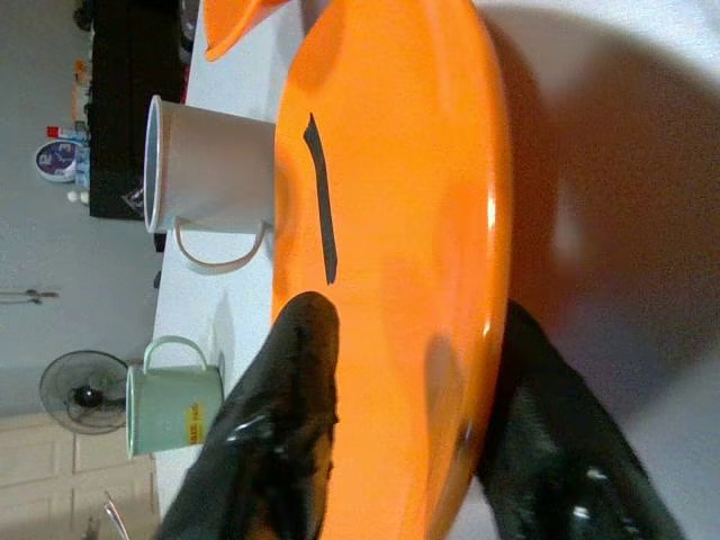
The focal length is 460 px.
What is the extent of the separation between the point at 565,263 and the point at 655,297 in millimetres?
21

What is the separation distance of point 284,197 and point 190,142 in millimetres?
63

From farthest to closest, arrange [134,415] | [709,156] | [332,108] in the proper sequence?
[134,415] → [332,108] → [709,156]

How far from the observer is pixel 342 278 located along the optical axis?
0.646ft

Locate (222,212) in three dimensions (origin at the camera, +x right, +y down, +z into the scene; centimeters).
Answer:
(-8.5, -3.3, 27.7)

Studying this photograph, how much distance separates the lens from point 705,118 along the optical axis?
0.09 meters

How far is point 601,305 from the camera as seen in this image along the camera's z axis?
0.342ft

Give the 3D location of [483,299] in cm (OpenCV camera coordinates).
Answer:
(1.8, 0.5, 6.7)

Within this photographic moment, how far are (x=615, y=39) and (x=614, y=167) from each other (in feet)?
0.10

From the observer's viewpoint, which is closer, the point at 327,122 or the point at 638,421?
the point at 638,421

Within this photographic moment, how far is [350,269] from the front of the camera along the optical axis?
0.19 m

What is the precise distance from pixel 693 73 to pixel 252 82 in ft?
1.11

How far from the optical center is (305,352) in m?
0.07

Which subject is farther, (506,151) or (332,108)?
(332,108)

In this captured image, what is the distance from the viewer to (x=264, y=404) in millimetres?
65

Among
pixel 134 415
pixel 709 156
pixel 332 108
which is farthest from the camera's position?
pixel 134 415

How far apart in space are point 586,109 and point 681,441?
76mm

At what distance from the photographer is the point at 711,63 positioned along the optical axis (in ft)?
0.29

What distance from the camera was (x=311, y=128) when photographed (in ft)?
0.79

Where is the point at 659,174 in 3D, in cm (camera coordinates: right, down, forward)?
(6.3, -1.9, 9.4)

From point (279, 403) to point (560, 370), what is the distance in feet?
0.14

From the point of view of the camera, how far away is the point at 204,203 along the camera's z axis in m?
0.27
